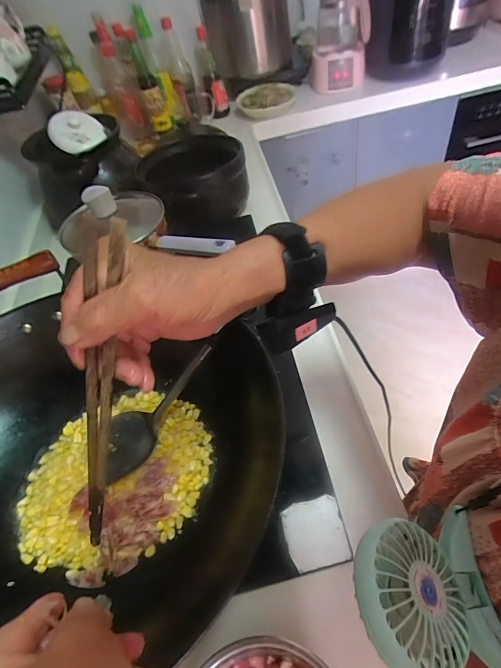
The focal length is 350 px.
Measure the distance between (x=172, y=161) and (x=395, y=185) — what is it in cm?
74.2

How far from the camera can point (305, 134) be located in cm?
120.1

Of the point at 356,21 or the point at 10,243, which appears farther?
the point at 356,21

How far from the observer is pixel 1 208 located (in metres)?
0.905

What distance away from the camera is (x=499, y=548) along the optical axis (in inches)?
6.72

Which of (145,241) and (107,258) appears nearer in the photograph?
(107,258)

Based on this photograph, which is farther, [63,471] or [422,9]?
[422,9]

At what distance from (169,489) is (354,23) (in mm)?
1355

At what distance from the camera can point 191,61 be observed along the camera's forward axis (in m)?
1.278

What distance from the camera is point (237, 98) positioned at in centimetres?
129.1

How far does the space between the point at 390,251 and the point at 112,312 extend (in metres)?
0.210

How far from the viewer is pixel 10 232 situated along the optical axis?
36.36 inches

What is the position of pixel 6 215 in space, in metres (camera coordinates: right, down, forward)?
(-0.535, -0.247, 0.913)

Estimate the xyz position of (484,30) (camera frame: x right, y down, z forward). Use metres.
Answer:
(0.795, -0.994, 1.250)

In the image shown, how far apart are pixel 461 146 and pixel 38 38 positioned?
1.269 metres

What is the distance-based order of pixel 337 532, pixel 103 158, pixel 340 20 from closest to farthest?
pixel 337 532 → pixel 103 158 → pixel 340 20

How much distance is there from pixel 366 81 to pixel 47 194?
98.4cm

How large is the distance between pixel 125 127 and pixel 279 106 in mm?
491

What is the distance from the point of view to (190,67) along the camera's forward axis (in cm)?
128.2

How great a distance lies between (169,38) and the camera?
1.215 metres

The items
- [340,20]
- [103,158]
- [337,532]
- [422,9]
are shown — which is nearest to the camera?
[337,532]

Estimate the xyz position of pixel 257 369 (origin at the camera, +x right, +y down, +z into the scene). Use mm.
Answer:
(12, 53, 462)

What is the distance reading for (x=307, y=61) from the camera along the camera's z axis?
1314 millimetres
